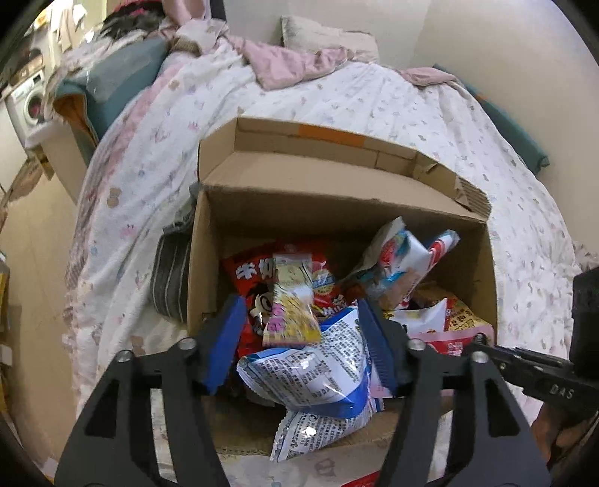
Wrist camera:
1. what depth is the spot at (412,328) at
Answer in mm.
It's about 179mm away.
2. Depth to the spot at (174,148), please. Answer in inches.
Approximately 11.9in.
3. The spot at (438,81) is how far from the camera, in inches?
30.7in, roughly.
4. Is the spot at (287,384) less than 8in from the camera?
Yes.
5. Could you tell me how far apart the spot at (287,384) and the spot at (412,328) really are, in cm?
Straight line: 12.7cm.
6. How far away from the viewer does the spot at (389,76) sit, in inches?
About 26.7in.
